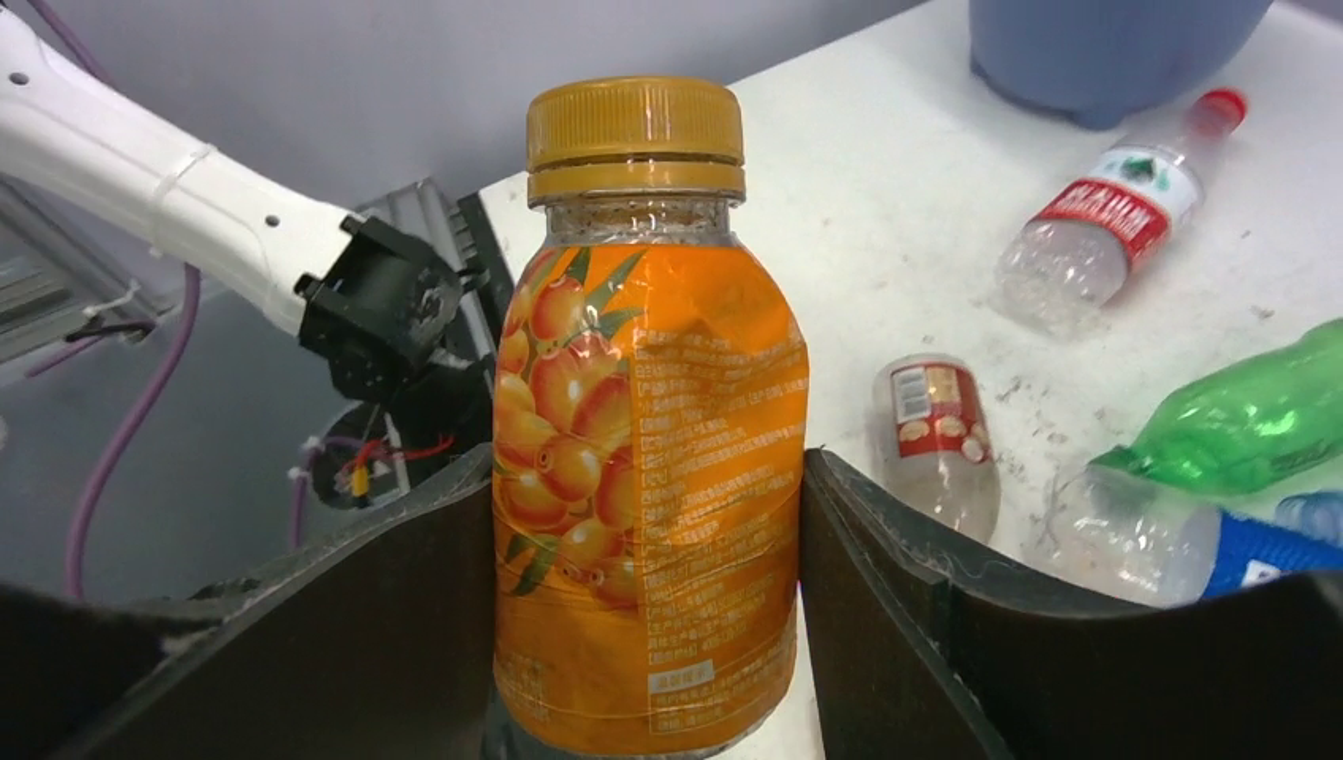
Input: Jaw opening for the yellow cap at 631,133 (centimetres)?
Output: 1.8 centimetres
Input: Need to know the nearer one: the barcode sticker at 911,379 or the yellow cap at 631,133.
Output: the yellow cap
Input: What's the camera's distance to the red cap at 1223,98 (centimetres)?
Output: 46.9 centimetres
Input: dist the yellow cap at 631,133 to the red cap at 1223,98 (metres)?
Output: 0.555 metres
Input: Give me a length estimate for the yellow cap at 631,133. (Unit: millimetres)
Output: 36 millimetres
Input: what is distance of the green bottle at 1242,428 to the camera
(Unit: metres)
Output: 0.331 metres
